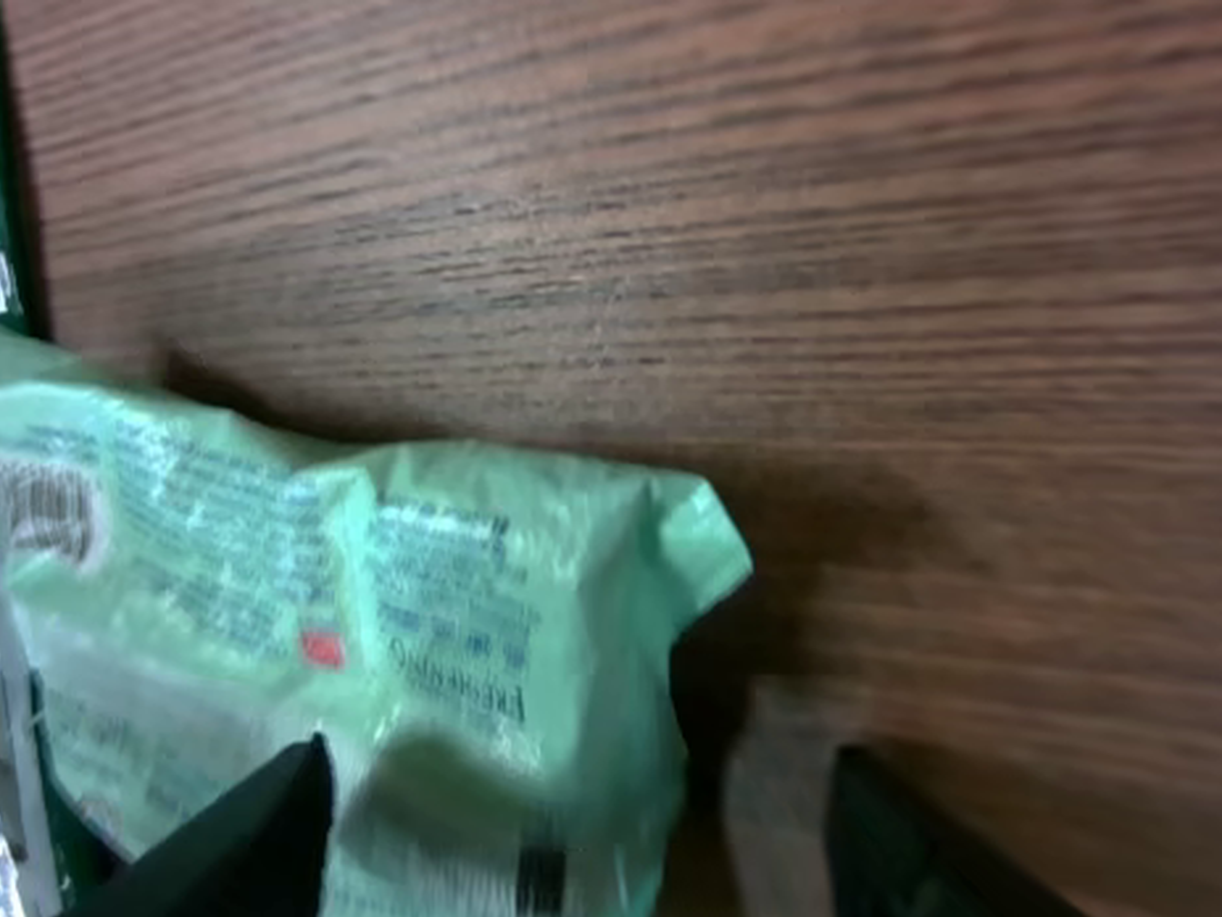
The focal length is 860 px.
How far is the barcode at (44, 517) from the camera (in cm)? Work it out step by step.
Real span: about 1.3 cm
Endpoints: (44, 467), (44, 549)
Apparent span = 549 - 467 = 82 px
Depth = focal length * real span / apparent span = 860 * 1.3 / 82 = 13.6 cm
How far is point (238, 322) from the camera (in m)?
0.14
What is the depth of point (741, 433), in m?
0.10
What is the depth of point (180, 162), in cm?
13.5
